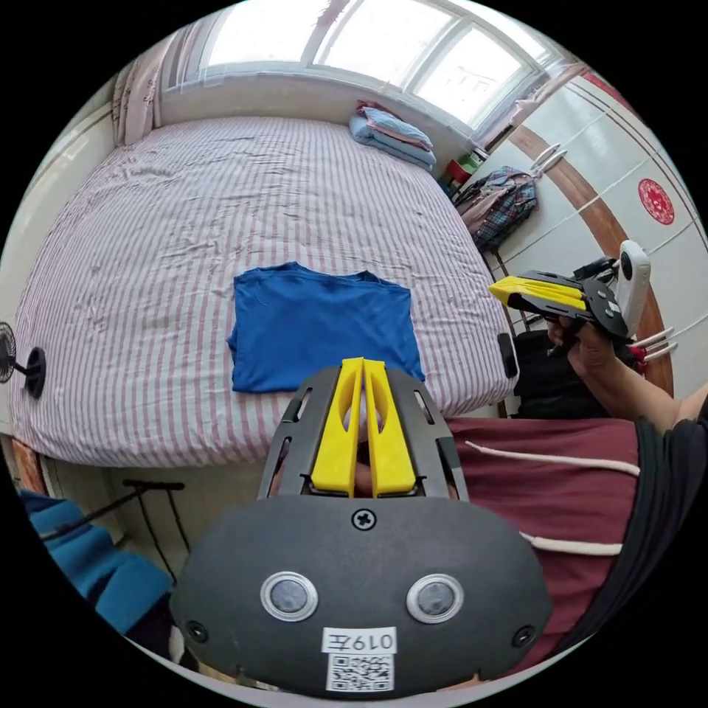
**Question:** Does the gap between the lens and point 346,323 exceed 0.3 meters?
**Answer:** yes

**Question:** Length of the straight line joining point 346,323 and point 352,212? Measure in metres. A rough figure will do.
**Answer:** My estimate is 0.55 meters.

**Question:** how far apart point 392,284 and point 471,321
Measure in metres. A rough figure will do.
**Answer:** Somewhere around 0.40 meters.

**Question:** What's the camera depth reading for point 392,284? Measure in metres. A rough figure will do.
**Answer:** I'd estimate 0.68 meters.

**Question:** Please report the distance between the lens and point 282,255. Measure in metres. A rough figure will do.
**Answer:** It's 0.58 meters away.

